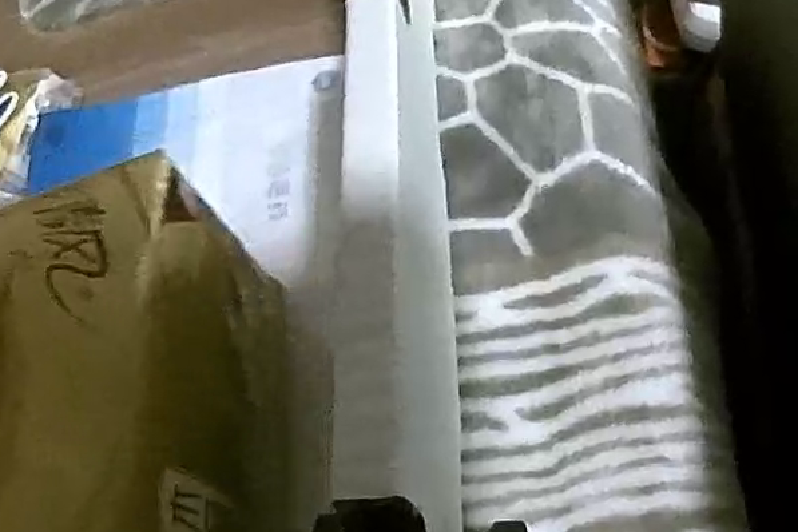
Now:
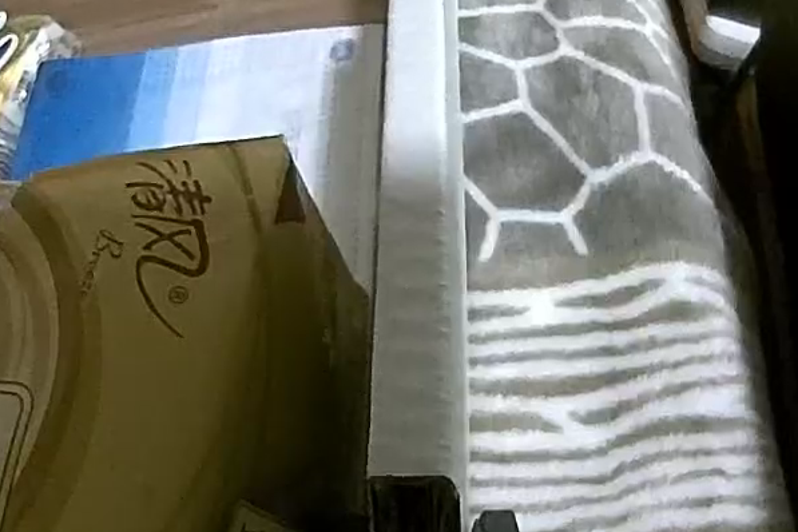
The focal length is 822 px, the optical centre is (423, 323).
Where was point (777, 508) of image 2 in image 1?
[722, 492]
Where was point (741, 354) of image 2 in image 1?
[684, 343]
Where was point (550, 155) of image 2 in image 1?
[496, 162]
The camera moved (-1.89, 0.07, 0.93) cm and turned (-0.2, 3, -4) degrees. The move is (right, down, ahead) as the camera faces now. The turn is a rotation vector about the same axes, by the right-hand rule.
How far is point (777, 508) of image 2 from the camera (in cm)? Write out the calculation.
Same point in image 1: (722, 492)
Lens distortion: too large to triangulate
Depth: about 13.7 cm
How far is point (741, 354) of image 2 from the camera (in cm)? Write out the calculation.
Same point in image 1: (684, 343)
Lens distortion: too large to triangulate
Depth: about 15.3 cm
